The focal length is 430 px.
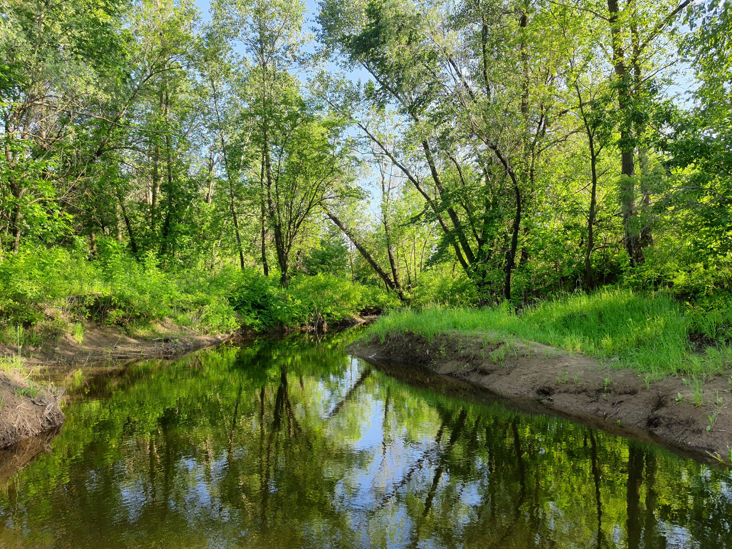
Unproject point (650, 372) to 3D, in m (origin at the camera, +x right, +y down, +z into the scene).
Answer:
(4.36, 1.51, 6.57)

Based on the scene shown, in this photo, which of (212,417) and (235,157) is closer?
(212,417)

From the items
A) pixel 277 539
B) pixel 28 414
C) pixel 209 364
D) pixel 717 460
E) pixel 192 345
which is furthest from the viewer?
pixel 192 345

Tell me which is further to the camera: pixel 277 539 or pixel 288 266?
pixel 288 266

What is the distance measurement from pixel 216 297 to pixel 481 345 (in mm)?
11576

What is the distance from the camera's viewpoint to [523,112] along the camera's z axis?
1354 centimetres

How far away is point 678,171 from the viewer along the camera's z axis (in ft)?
32.4

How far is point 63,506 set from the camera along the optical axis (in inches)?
156

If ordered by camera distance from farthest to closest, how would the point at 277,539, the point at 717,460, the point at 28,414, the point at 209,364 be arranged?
the point at 209,364 > the point at 28,414 > the point at 717,460 > the point at 277,539

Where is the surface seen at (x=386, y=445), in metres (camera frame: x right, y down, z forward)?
(0.27, 2.28, 5.71)

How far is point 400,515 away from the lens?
388 centimetres

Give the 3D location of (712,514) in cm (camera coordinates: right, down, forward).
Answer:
(296, 205, 366)

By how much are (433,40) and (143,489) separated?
55.9 feet

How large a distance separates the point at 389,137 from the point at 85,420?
20280mm

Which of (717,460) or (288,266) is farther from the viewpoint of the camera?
(288,266)

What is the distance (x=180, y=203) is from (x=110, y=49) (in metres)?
8.35

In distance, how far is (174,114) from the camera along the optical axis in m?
23.2

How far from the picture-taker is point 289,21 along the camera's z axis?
2262 centimetres

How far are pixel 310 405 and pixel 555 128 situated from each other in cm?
1178

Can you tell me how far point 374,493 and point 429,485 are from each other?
1.94ft

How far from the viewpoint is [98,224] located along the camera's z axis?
20578 millimetres

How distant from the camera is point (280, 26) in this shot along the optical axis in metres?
22.5

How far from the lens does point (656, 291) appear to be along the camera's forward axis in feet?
33.2
